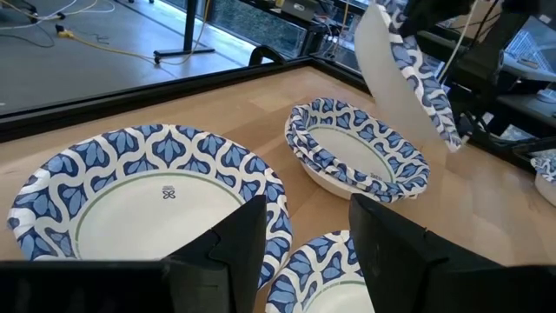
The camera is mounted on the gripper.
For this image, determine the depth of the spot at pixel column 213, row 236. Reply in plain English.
The spot at pixel column 213, row 236 sits 7.2 cm from the camera.
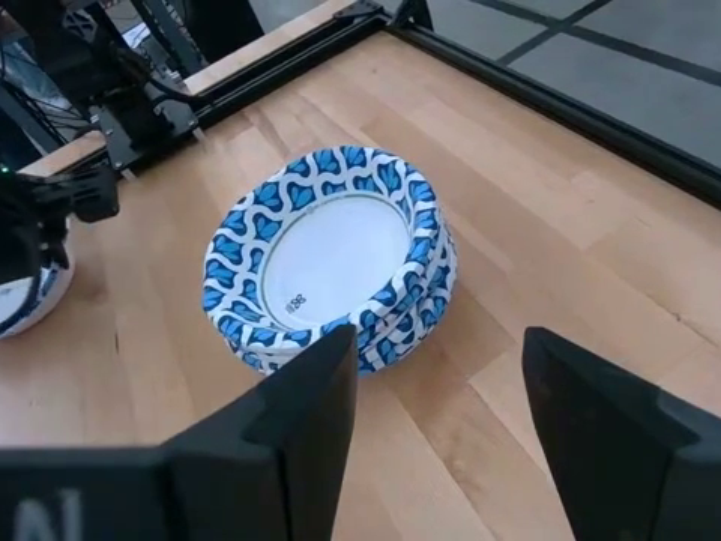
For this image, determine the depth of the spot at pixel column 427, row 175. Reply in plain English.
The spot at pixel column 427, row 175 sits 50.9 cm from the camera.
